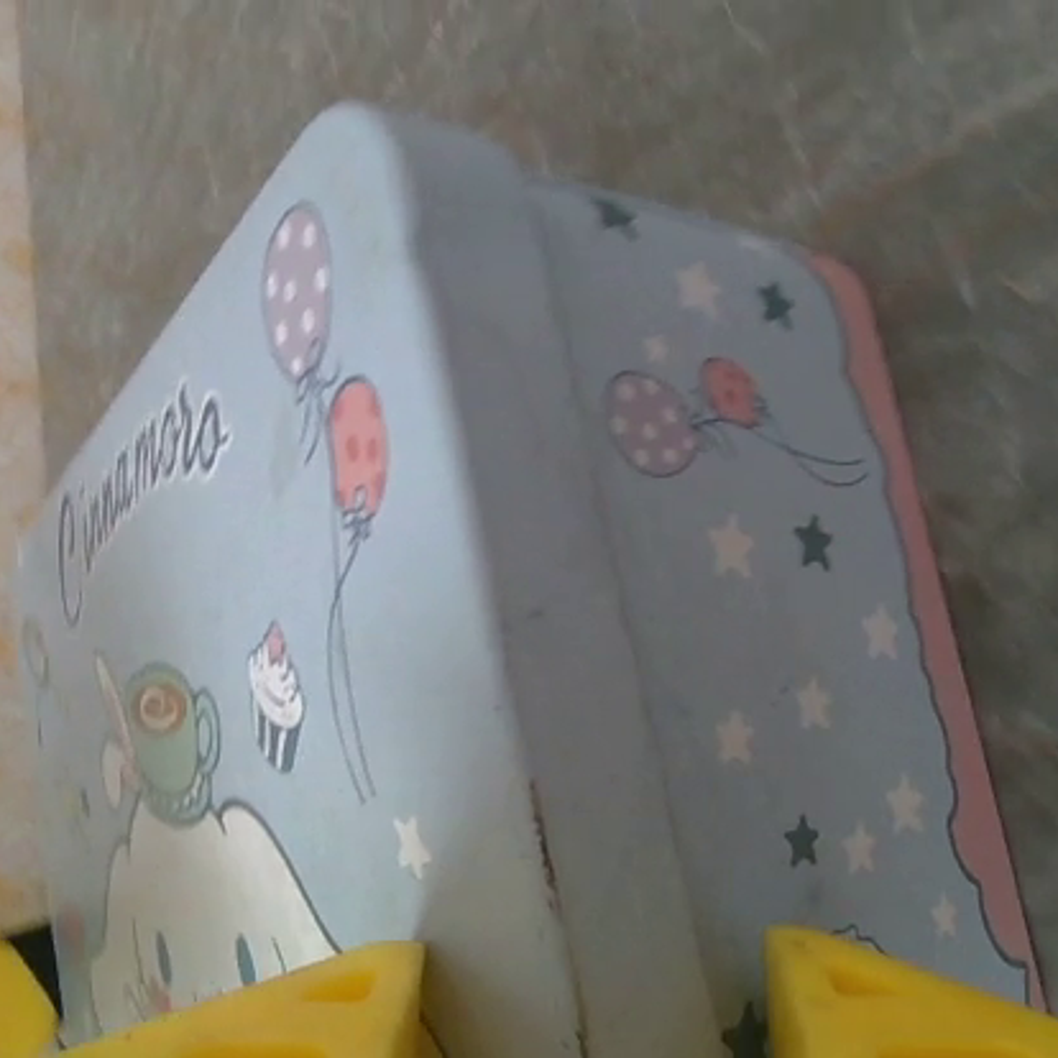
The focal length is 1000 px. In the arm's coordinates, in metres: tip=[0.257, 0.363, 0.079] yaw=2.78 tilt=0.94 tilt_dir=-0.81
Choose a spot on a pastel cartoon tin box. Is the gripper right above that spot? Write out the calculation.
Pastel cartoon tin box: pixel (484, 614)
Where the gripper would land: (960, 844)
Gap right in the picture: about 0.004 m
Gap up in the picture: about 0.036 m
Picture right, in the arm's axes = (cos(yaw), sin(yaw)) = (cos(2.78), sin(2.78)) = (-0.935, 0.354)
Picture up, in the arm's axes = (-sin(yaw), cos(yaw)) = (-0.354, -0.935)
Move = gap right * picture right + gap up * picture up = 0.004 * (-0.935, 0.354) + 0.036 * (-0.354, -0.935) = (-0.016, -0.032) m
New position = tip + move = (0.257, 0.363) + (-0.016, -0.032) = (0.241, 0.331) m
Distance to move = sqrt((-0.016)^2 + (-0.032)^2) = 0.036 m
Lined up (within 0.02 m)? 0.036 >= 0.02, so no
